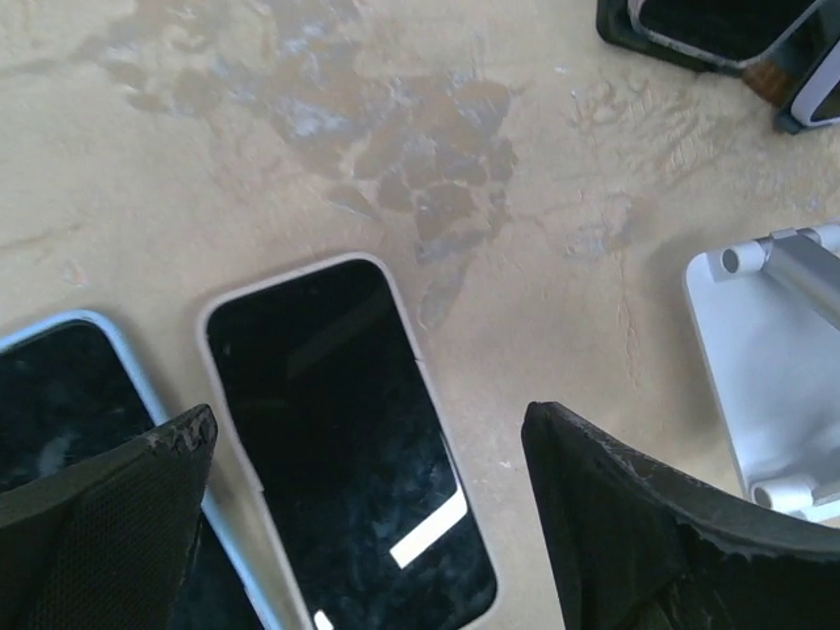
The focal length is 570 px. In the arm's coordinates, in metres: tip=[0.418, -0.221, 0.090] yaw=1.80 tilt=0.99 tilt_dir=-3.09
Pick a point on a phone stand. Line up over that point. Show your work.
Phone stand: pixel (790, 381)
Going straight down, the gripper lands at: (345, 410)
Error right in the image ≈ 0.168 m
Error up in the image ≈ 0.011 m
Image right, in the arm's axes = (cos(yaw), sin(yaw)) = (cos(1.80), sin(1.80)) = (-0.227, 0.974)
Image up, in the arm's axes = (-sin(yaw), cos(yaw)) = (-0.974, -0.227)
Move = error right × image right + error up × image up = 0.168 × (-0.227, 0.974) + 0.011 × (-0.974, -0.227) = (-0.049, 0.161) m
Goal = tip + move = (0.418, -0.221) + (-0.049, 0.161) = (0.369, -0.060) m
Distance to move = √((-0.049)² + 0.161²) = 0.168 m
Lined up already (within 0.02 m)? 0.168 ≥ 0.02, so no
